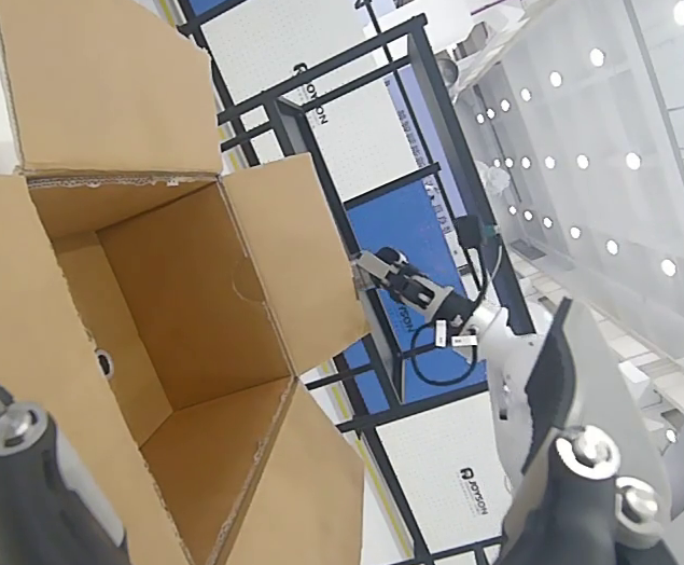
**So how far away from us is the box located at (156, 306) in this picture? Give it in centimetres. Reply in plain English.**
In camera coordinates, the box located at (156, 306) has a depth of 55.0 centimetres.

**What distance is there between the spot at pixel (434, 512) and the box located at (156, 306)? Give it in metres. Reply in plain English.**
The real-world distance between the spot at pixel (434, 512) and the box located at (156, 306) is approximately 3.521 metres.

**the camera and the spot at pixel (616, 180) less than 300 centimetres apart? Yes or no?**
No

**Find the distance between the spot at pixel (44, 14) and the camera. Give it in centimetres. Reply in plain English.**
The estimated depth of the spot at pixel (44, 14) from the camera is 24.5 centimetres.

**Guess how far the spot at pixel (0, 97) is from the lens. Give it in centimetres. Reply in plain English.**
The spot at pixel (0, 97) appears at a camera distance of 46.5 centimetres.

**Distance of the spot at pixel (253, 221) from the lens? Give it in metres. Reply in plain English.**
Looking through the camera, the spot at pixel (253, 221) is about 0.543 metres away.

